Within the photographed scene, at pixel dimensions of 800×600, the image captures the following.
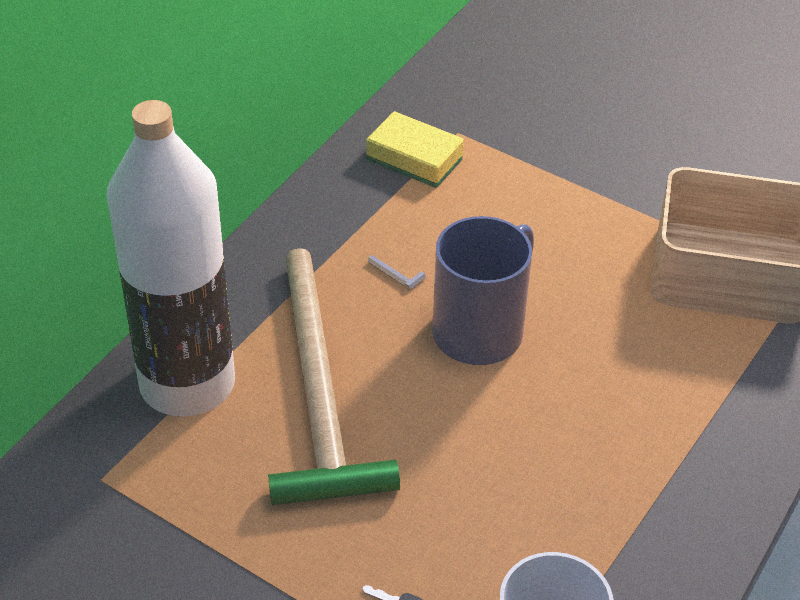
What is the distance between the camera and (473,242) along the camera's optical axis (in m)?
1.372

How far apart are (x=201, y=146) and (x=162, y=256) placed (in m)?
0.598

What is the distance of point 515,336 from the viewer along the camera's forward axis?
1.365 meters

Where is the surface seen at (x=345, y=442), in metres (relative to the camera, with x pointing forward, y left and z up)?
(1.304, 0.048, -0.126)

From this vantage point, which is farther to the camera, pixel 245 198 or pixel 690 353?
pixel 245 198

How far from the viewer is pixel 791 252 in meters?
1.479

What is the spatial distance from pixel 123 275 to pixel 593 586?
1.500 feet

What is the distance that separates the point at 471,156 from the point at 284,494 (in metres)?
0.497

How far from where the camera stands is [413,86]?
1665 mm

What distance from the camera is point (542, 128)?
1.617 meters

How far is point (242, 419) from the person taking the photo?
4.332ft

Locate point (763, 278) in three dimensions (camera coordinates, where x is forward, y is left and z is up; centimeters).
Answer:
(137.9, -34.0, 2.0)

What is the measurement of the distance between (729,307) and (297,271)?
1.366 ft

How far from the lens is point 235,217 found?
1.899 meters

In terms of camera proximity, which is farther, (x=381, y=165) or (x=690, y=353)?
(x=381, y=165)

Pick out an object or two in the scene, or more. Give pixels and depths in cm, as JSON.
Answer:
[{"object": "sponge", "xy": [415, 149], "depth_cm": 154.0}, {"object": "hex key", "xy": [396, 274], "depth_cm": 144.1}]

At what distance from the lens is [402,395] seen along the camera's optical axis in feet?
4.407
